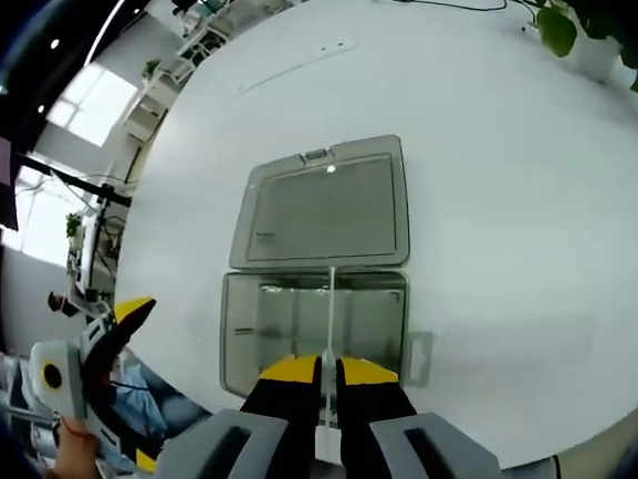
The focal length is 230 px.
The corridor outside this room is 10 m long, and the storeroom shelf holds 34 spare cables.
[request] Looking at this photo, what's the depth of the spot at pixel [134, 201]? Answer in millimeters.
[reply] The camera is separated from the spot at pixel [134, 201] by 563 mm.
[request] Could you estimate how far the open box at [229, 335] is from the camera? Answer in millimeters.
[reply] The open box at [229, 335] is at a depth of 194 mm.
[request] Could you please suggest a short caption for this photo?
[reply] Robot gripper above a plastic container
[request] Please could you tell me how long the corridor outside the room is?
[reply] 10 m
[request] Depth check: is the spot at pixel [473, 376] in front of the spot at pixel [302, 121] from the camera's point of view? (Y/N)
[reply] Y
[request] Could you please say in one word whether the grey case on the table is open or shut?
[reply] Open
[request] The open box at [229, 335] is how far from the spot at pixel [408, 269]? Answer in millimeters.
[reply] The distance of the spot at pixel [408, 269] from the open box at [229, 335] is about 171 mm.
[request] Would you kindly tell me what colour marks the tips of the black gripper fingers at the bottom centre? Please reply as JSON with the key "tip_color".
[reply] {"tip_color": "yellow"}
